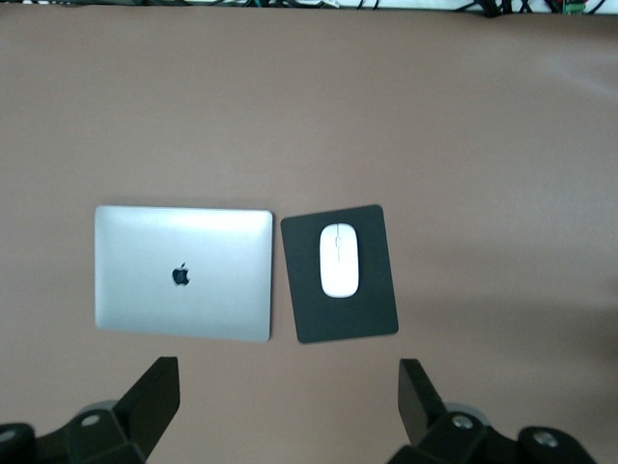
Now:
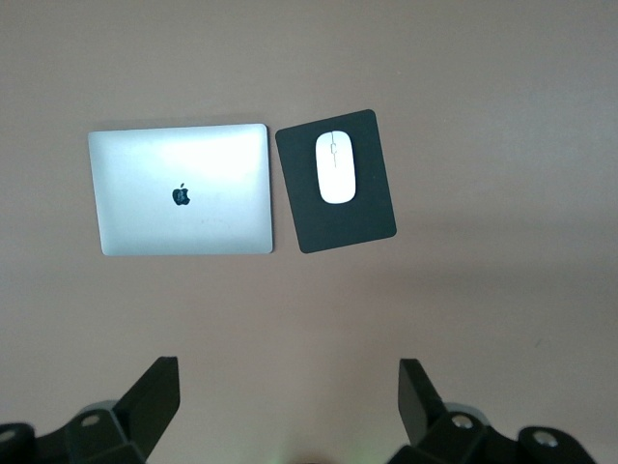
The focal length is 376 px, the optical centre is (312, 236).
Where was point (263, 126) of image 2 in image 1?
[269, 213]
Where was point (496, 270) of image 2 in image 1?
[503, 378]
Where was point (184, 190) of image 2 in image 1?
[185, 271]
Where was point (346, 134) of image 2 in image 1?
[351, 228]
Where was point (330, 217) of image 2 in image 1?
[331, 309]
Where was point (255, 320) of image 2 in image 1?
[245, 410]
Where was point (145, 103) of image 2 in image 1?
[155, 182]
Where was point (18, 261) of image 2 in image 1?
[10, 327]
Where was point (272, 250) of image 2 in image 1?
[269, 338]
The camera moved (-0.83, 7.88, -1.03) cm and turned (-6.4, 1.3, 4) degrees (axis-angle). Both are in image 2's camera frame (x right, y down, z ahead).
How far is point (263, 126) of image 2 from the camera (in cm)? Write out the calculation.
In image 1: (269, 213)
Lens distortion: small
With the camera's turn undone = (269, 213) rotated by (6.4, -1.3, -4) degrees = (257, 174)
Parallax in y = 174 - 126 = 48 px
Pixels from centre = 174 - 236 = -62 px
Depth = (focal length * move down - pixels from centre * move ahead) / parallax = (376 * 7.88 - (-62) * (-1.03)) / 48 = (2962.88 - 63.86) / 48 = 2899.02 / 48 = 60.4 cm
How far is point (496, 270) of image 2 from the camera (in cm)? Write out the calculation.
In image 1: (503, 378)
Lens distortion: small
With the camera's turn undone = (503, 378) rotated by (6.4, -1.3, -4) degrees = (494, 318)
Parallax in y = 318 - 270 = 48 px
Pixels from centre = 318 - 236 = 82 px
Depth = (focal length * move down - pixels from centre * move ahead) / parallax = (376 * 7.88 - 82 * (-1.03)) / 48 = (2962.88 - (-84.46)) / 48 = 3047.34 / 48 = 63.5 cm
